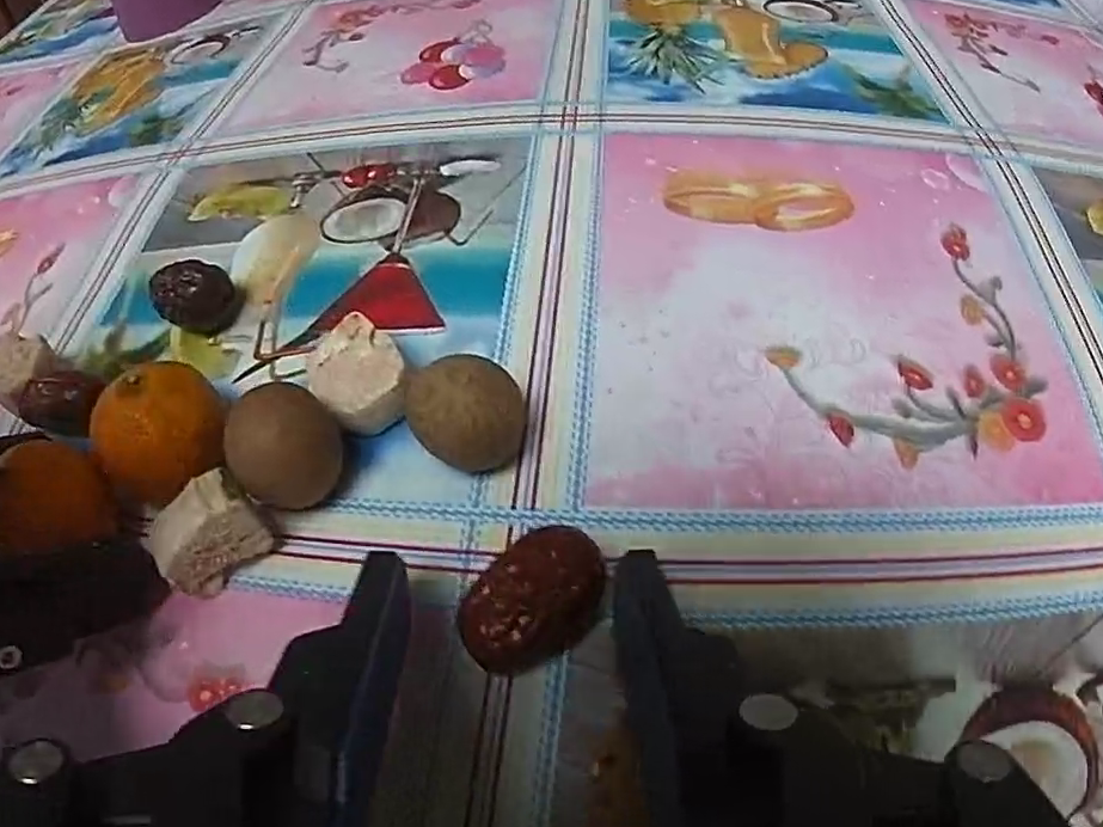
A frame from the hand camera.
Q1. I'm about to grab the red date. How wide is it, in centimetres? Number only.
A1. 2.8

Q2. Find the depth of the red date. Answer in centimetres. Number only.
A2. 11.4

